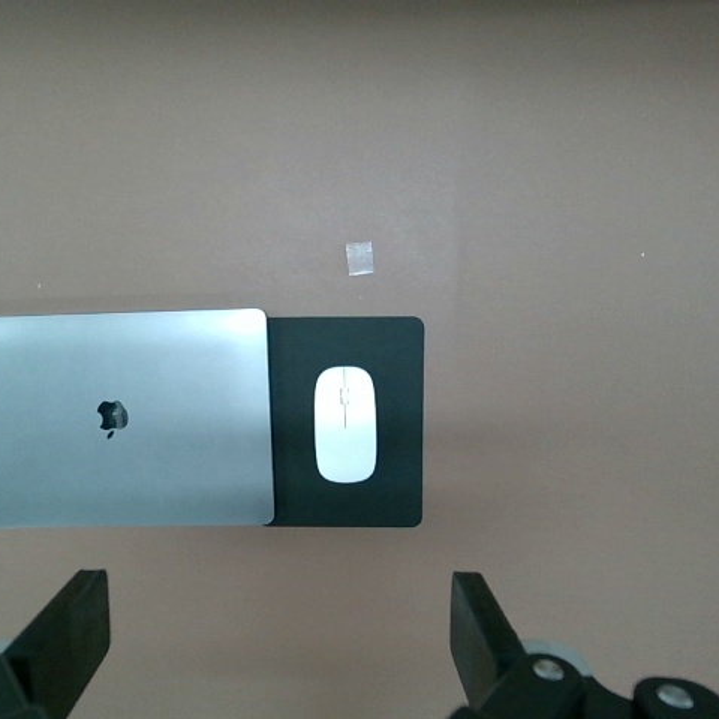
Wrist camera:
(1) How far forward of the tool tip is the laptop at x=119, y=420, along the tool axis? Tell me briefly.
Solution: About 0.39 m.
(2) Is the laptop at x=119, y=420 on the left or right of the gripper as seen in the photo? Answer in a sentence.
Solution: I'm going with left.
